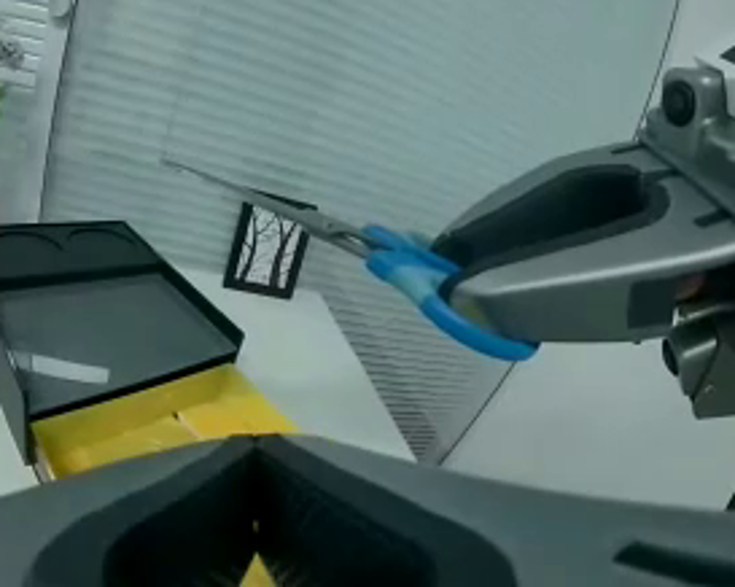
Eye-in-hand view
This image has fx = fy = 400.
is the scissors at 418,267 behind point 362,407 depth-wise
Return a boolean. false
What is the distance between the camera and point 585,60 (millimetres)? About 704 mm.
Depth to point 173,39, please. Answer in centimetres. Close to 42.2 cm.
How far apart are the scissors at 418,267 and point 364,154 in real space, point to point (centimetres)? Just about 51.1 cm.
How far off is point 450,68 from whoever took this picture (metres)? I'd estimate 0.605 m.
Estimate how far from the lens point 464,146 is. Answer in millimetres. The depth is 686 mm.
